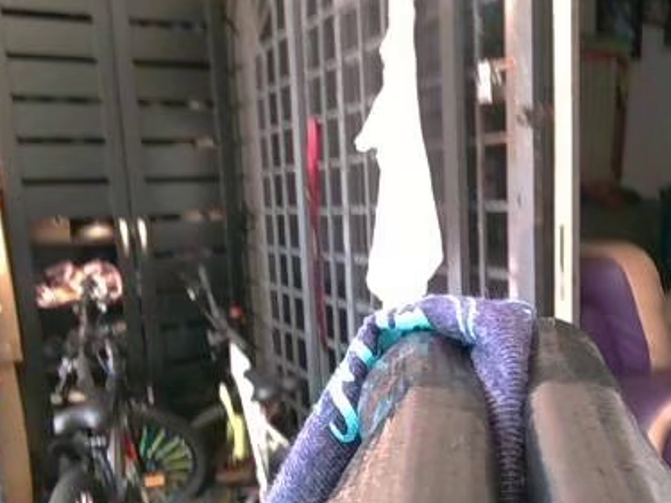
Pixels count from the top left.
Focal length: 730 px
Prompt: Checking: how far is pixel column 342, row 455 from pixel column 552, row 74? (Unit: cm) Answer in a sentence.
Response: The distance from pixel column 342, row 455 to pixel column 552, row 74 is 130 centimetres.

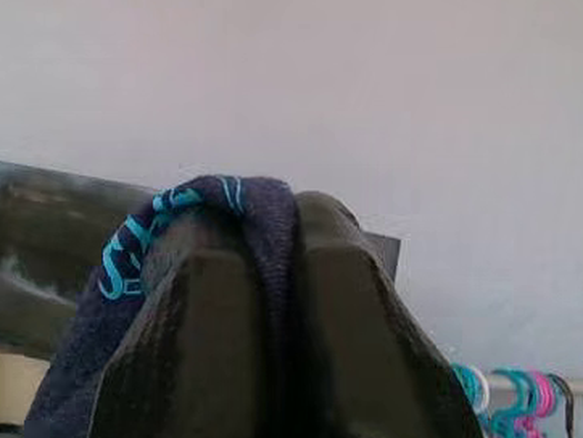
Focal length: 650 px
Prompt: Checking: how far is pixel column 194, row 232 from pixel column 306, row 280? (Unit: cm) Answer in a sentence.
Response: The distance from pixel column 194, row 232 to pixel column 306, row 280 is 2 centimetres.

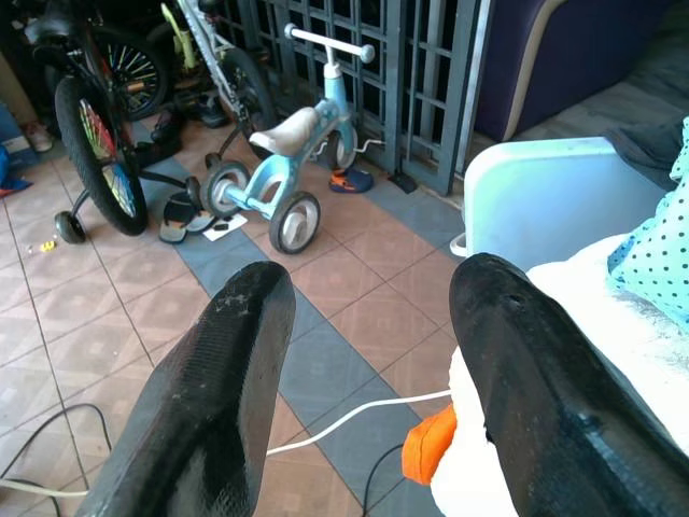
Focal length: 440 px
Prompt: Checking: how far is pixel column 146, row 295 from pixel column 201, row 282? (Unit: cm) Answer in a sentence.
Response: The distance from pixel column 146, row 295 to pixel column 201, row 282 is 14 centimetres.

